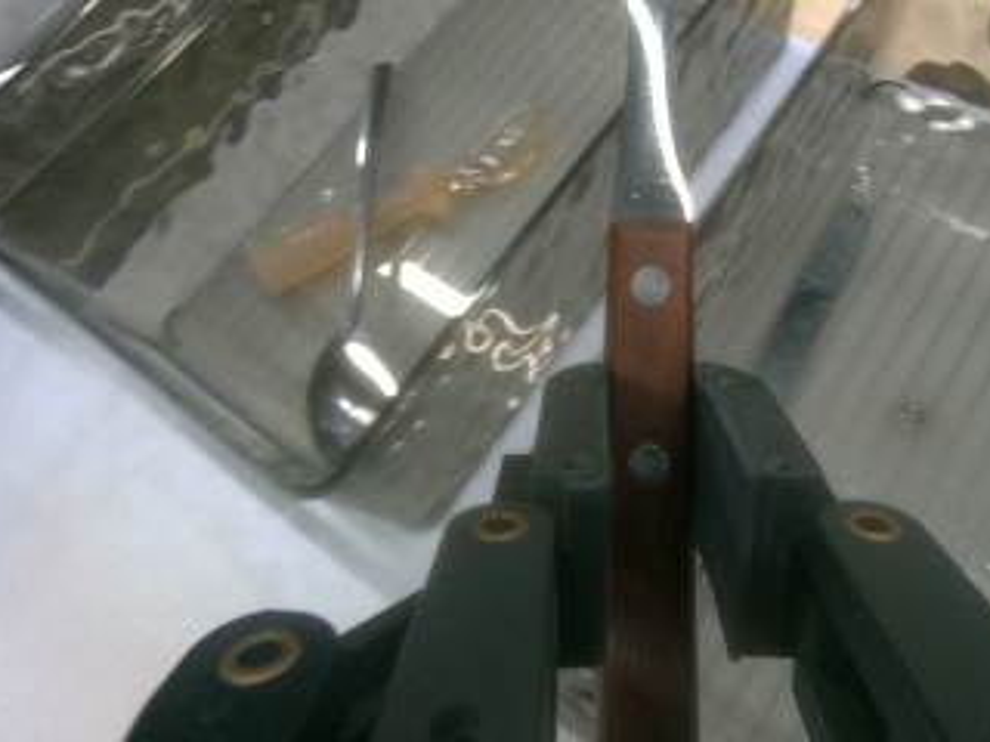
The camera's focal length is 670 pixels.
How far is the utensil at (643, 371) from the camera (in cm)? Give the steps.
Actual size ≈ 1.1 cm
Endpoints: (607, 371), (691, 371)
Apparent size = 691 − 607 = 84 px
Distance from the camera = focal length × actual size / apparent size = 670 × 1.1 / 84 = 8.8 cm
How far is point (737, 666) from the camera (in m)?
0.205
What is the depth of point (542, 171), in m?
0.277
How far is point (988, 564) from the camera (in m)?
0.205
